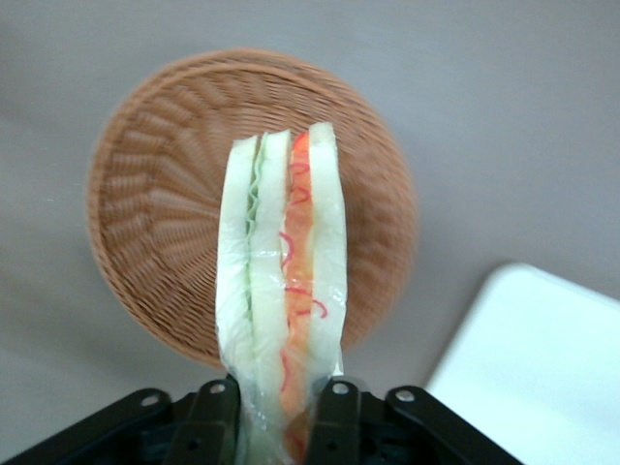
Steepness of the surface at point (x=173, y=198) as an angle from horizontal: 3°
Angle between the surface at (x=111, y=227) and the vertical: 30°
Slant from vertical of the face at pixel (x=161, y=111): 35°
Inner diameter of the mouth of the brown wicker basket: 26.7 centimetres
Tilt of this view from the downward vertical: 15°
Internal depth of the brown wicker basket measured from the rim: 4.7 centimetres
